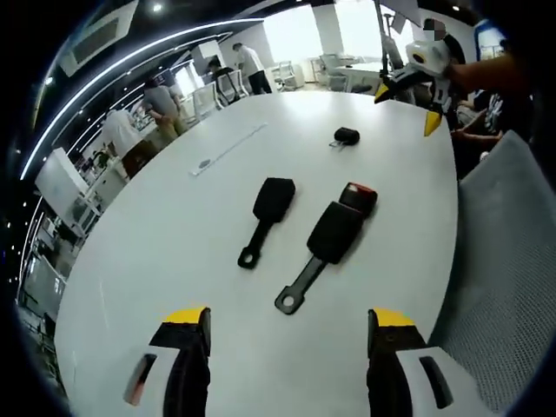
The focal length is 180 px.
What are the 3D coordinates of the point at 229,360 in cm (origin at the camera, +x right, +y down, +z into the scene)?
(-7.1, 17.8, 17.7)

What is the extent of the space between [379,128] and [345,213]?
13.77 inches

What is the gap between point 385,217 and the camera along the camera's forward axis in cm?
25.3

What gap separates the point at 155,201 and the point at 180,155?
0.245 metres

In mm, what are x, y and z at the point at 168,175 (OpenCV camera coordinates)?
(-396, -150, 516)

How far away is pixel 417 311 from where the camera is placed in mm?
163

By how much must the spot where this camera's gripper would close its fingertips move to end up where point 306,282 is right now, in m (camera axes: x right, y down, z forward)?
(0.022, 0.019, 0.105)

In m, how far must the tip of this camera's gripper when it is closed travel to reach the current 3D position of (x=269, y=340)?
0.115

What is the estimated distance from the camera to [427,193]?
257mm

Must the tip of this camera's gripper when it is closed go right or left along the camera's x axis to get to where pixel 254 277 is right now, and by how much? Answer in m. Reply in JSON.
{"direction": "left", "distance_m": 0.046}

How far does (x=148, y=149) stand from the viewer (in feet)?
6.585

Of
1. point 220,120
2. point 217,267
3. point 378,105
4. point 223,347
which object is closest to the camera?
point 223,347

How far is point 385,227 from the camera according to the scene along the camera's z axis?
244 mm

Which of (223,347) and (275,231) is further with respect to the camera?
(275,231)

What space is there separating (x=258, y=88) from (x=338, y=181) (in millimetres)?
3415

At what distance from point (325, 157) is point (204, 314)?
14.28 inches

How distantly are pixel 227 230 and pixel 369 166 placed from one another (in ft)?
0.969

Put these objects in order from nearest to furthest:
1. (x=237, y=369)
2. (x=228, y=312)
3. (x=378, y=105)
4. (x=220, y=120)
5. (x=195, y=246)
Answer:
(x=237, y=369) → (x=228, y=312) → (x=195, y=246) → (x=378, y=105) → (x=220, y=120)

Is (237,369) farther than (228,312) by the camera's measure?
No

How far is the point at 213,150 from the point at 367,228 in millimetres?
502

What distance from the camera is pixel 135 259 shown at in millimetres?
321

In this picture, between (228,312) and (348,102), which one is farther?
(348,102)

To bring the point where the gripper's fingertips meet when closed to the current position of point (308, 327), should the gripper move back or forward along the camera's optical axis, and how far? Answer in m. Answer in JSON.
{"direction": "forward", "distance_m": 0.074}

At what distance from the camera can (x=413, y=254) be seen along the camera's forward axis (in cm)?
20.8

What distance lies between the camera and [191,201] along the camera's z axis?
0.386 m

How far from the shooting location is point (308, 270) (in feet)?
0.749

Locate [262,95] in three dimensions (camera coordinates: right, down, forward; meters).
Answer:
(-0.130, -0.708, 0.868)
